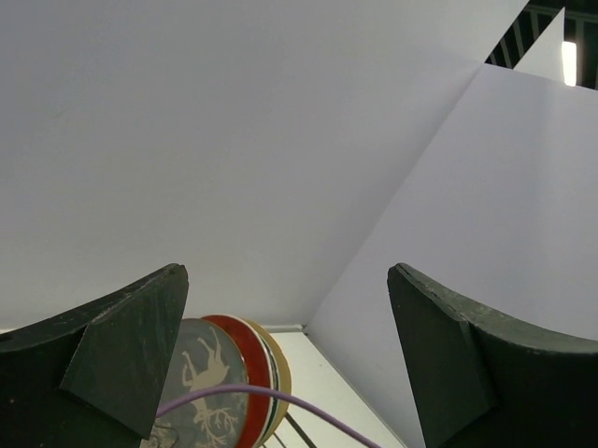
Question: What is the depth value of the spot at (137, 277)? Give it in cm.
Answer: approx. 68.9 cm

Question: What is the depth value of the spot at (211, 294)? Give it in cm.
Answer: approx. 84.1 cm

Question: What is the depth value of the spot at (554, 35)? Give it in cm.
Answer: approx. 113.3 cm

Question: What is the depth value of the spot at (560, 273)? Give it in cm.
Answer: approx. 79.2 cm

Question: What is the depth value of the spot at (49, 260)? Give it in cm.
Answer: approx. 57.0 cm

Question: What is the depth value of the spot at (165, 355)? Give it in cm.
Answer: approx. 12.7 cm

